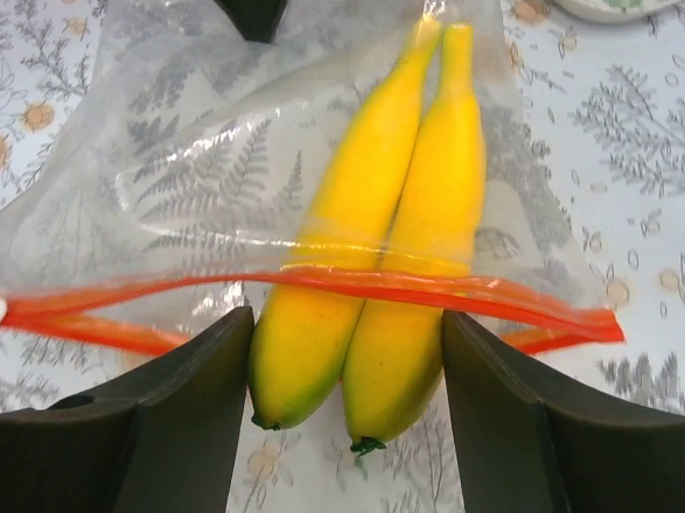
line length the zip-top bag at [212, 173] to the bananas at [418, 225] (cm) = 14.4
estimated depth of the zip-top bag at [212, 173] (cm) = 25.6
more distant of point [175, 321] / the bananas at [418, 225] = point [175, 321]
